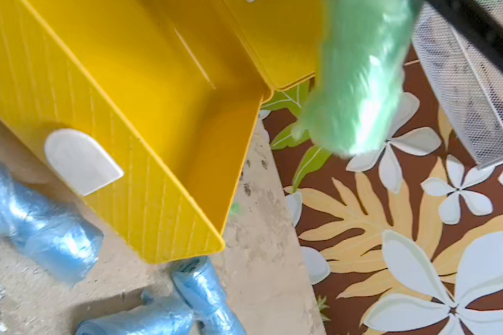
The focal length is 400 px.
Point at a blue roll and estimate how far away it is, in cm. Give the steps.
Pixel: (43, 226)
Edge pixels: (7, 237), (37, 191)
Apparent size = sqrt((37 - 7)^2 + (237 - 191)^2) = 55 px
Real size: about 3.2 cm
Depth = focal length * real size / apparent size = 400 * 3.2 / 55 = 23.3 cm
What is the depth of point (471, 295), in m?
0.621
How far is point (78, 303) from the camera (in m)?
0.303
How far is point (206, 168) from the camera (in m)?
0.315
